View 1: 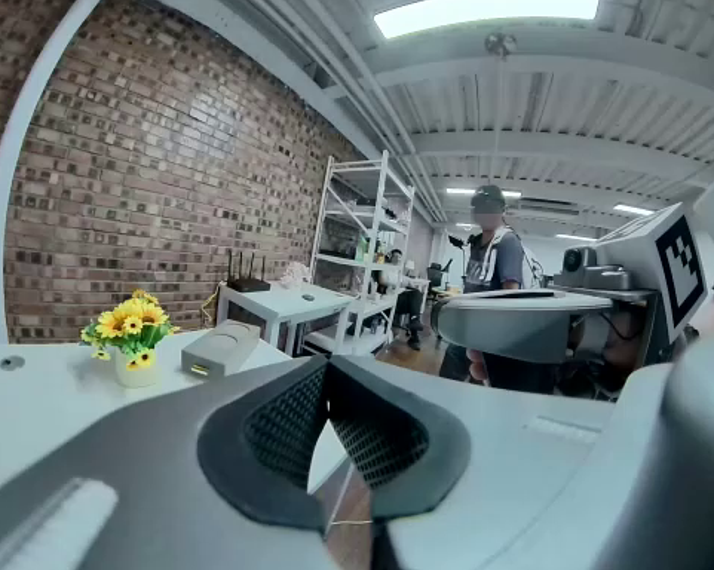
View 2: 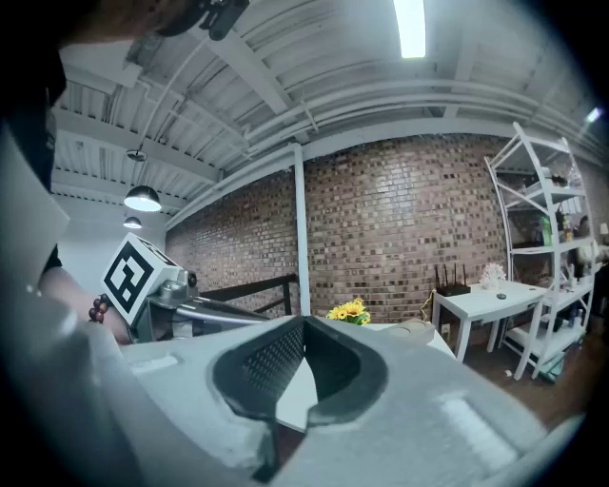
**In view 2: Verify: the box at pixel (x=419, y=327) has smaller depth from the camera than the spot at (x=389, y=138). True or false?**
true

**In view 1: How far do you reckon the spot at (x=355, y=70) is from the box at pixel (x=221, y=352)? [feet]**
approx. 7.6 ft

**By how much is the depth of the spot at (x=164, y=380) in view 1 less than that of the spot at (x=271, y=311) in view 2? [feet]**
4.3 ft

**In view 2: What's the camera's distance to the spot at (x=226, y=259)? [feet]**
approx. 6.9 ft

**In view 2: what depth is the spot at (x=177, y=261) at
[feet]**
approx. 9.8 ft

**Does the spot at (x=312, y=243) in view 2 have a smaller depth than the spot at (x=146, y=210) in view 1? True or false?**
false

